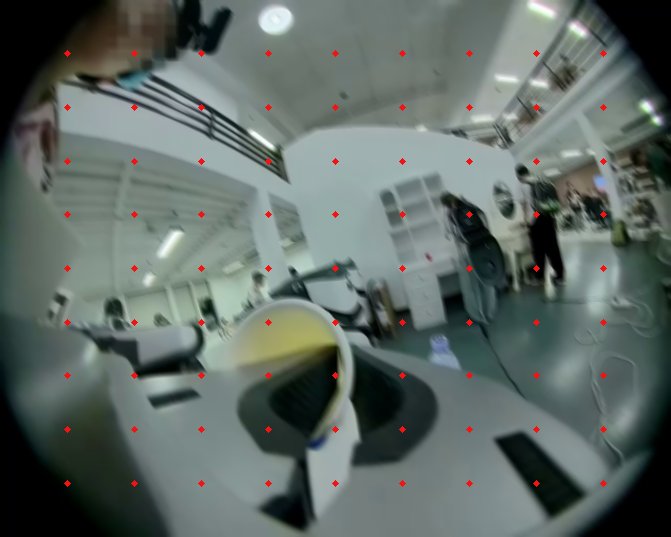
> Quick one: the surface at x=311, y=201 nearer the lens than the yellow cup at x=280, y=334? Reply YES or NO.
NO
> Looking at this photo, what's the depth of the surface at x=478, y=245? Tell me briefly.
Around 1.17m.
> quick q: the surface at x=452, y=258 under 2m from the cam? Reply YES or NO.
YES
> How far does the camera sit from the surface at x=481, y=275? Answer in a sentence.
It's about 1.19m away.
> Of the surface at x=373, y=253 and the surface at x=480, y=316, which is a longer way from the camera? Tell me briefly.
The surface at x=373, y=253, I'd say.
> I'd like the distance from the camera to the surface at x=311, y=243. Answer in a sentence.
It's 2.61m away.
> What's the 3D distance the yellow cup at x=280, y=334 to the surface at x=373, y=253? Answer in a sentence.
My estimate is 2.29m.
